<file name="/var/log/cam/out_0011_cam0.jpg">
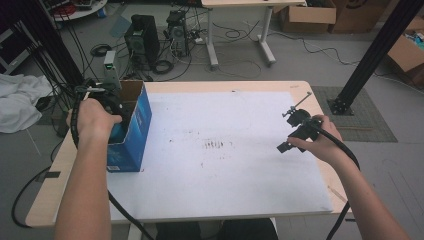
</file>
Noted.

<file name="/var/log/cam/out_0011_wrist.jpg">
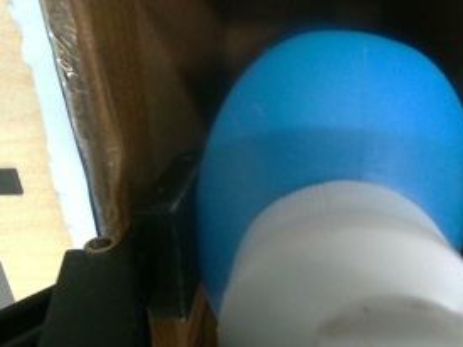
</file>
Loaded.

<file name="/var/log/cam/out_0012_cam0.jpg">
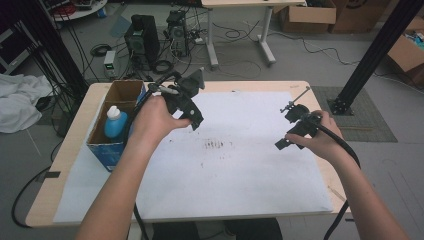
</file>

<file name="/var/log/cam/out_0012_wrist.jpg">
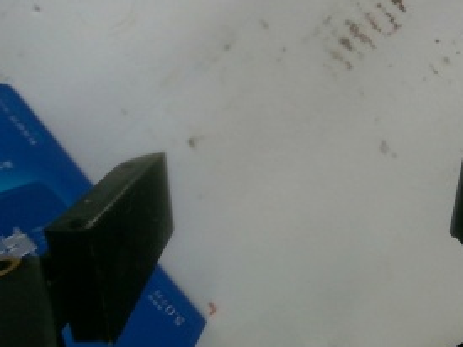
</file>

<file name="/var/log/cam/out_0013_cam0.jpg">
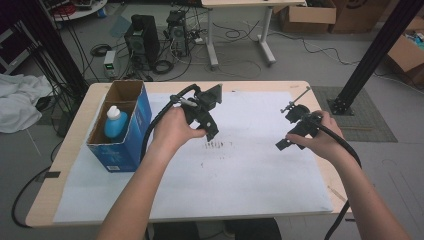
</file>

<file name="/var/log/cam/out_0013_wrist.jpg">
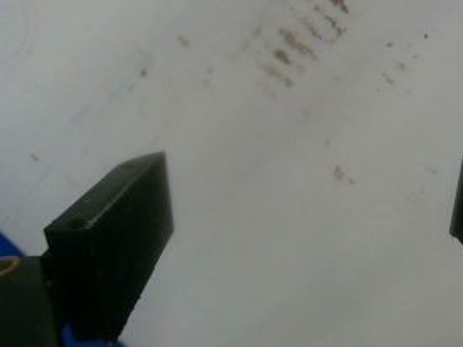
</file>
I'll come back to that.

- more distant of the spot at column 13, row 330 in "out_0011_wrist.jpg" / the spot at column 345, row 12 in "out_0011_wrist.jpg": The spot at column 345, row 12 in "out_0011_wrist.jpg"
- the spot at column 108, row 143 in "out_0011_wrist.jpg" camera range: 7.1 centimeters
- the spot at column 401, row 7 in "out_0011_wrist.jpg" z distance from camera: 17.4 centimeters
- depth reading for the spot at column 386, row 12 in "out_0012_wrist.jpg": 24.2 centimeters
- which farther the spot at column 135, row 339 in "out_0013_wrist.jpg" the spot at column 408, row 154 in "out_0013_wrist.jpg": The spot at column 135, row 339 in "out_0013_wrist.jpg"
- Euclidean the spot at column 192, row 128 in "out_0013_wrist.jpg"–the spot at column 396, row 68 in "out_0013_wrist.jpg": 13.1 centimeters
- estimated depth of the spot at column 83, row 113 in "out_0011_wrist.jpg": 6.7 centimeters
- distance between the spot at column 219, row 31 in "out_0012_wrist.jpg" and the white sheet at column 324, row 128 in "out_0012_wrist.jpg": 10.5 centimeters
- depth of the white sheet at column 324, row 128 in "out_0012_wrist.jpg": 26.4 centimeters
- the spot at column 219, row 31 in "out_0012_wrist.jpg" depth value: 26.7 centimeters
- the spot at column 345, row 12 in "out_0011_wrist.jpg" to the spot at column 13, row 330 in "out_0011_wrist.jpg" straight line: 20.7 centimeters
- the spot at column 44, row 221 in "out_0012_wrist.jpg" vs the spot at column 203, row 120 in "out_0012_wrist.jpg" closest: The spot at column 44, row 221 in "out_0012_wrist.jpg"
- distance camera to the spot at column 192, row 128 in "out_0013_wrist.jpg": 23.4 centimeters
